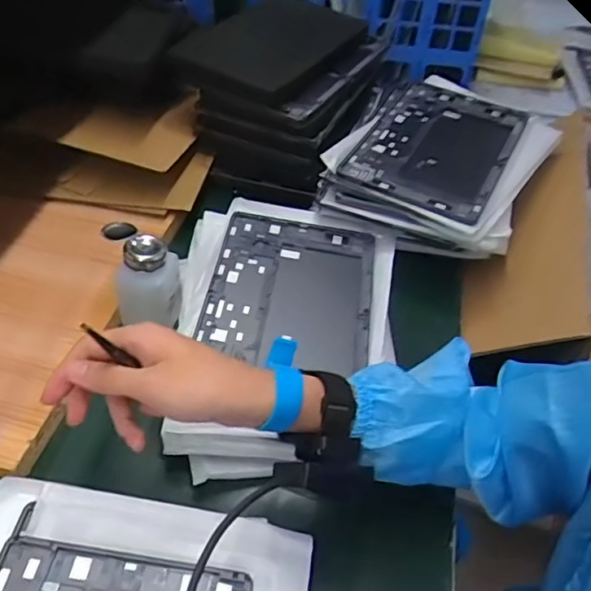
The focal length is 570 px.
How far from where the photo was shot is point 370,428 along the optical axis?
0.409 metres

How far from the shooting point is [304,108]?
0.662 metres

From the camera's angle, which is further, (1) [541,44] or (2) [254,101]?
(1) [541,44]

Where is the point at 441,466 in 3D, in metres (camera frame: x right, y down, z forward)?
(0.110, 0.128, 0.431)

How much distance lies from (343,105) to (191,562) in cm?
55.9

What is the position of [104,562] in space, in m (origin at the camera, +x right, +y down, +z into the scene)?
(-0.129, 0.180, 0.388)

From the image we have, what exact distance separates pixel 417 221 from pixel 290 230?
5.67 inches

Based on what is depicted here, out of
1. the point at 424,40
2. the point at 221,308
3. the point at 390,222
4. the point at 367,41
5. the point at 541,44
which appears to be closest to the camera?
the point at 221,308

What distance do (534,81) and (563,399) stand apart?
0.731 metres

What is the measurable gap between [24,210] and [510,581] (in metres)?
0.735

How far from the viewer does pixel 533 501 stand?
0.449 m

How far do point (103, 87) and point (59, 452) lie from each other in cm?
44.0

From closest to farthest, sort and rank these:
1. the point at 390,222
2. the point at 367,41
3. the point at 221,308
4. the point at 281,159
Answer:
1. the point at 221,308
2. the point at 390,222
3. the point at 281,159
4. the point at 367,41

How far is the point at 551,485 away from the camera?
428 mm

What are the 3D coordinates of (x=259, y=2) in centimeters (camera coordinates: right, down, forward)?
(-5.2, -42.5, 83.2)

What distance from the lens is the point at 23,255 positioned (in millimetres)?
652

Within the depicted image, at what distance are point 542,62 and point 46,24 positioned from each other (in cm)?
94.5

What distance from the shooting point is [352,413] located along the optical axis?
40.6cm

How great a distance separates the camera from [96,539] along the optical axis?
0.396 meters

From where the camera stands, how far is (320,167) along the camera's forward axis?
68.4 centimetres

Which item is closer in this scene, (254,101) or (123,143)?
(254,101)

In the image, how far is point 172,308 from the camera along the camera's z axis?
605 millimetres

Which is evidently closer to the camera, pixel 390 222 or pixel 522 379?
pixel 522 379
